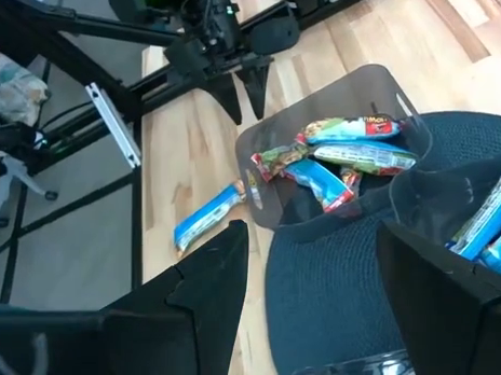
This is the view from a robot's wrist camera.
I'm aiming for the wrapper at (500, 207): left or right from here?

right

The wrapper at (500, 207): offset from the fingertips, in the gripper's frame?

Right 186mm; down 82mm; forward 197mm

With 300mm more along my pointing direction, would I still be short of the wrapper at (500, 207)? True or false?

False

